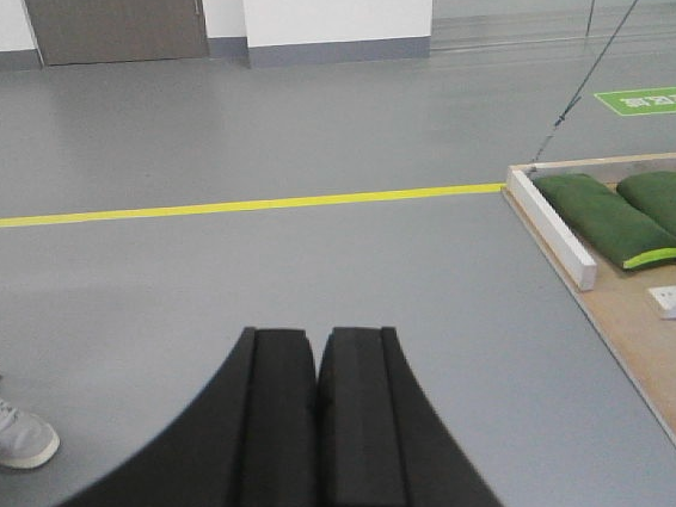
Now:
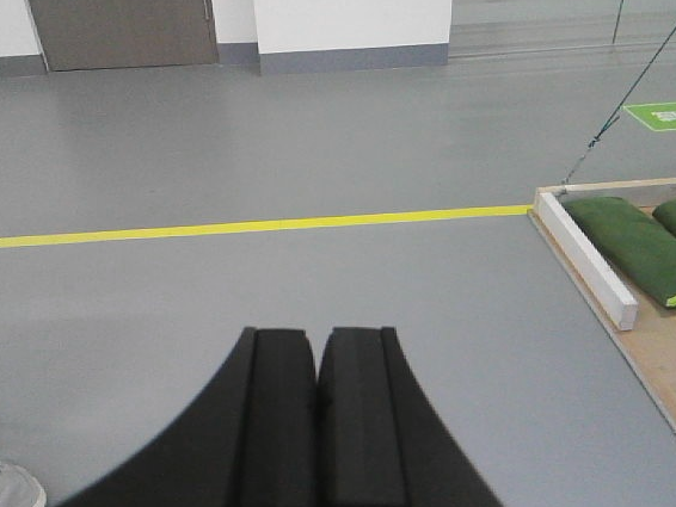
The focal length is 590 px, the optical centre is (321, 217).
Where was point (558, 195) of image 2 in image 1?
[528, 172]
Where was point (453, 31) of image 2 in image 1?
[434, 25]
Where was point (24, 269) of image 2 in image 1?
[28, 246]
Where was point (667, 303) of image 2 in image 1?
[624, 265]
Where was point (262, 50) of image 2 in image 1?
[251, 44]
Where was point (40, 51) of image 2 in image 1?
[35, 47]
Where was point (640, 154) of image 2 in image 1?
[608, 137]
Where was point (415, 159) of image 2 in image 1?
[397, 143]
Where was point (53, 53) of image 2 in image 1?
[48, 48]
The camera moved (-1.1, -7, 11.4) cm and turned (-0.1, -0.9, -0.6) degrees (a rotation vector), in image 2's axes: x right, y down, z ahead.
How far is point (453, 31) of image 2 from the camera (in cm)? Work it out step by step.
Same point in image 1: (434, 25)
Lens distortion: small
Without the rotation = (434, 25) rotated by (0.1, 0.9, 0.6) degrees = (446, 24)
Disparity in x = 446 - 453 = -7 px, too small to triangulate
Estimated depth ~ 306.9 cm
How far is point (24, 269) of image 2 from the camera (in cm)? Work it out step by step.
Same point in image 1: (28, 246)
Lens distortion: small
Without the rotation = (28, 246) rotated by (0.1, 0.9, 0.6) degrees = (39, 242)
Disparity in y = 242 - 269 = -27 px
Pixels from centre = 242 - 217 = 25 px
Depth = (focal length * move down - pixels from centre * move ahead) / disparity = (590 * (-7) - 25 * 11.4) / (-27) = (-4130 - 285) / (-27) = -4415 / (-27) = 163.5 cm
